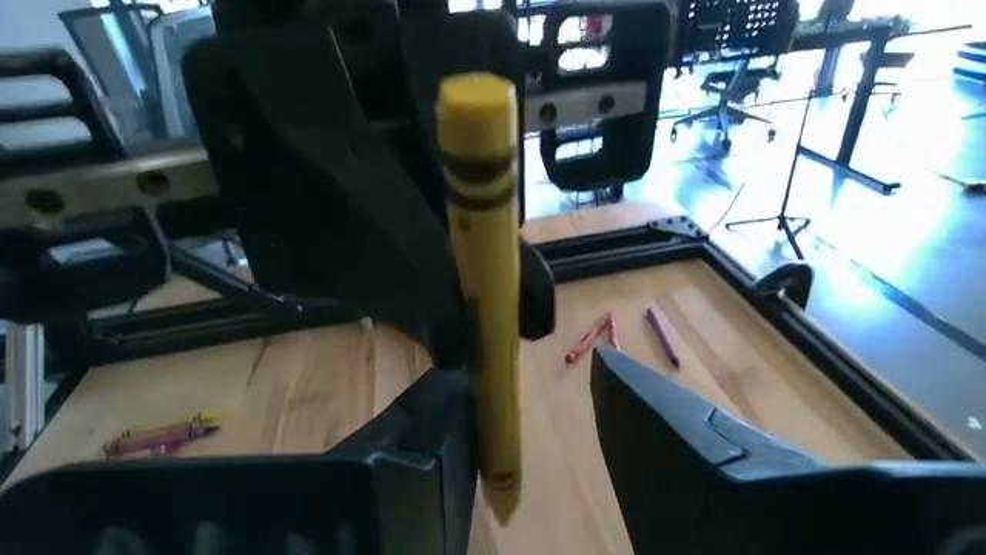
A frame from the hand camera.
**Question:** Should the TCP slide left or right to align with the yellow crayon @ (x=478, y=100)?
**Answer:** left

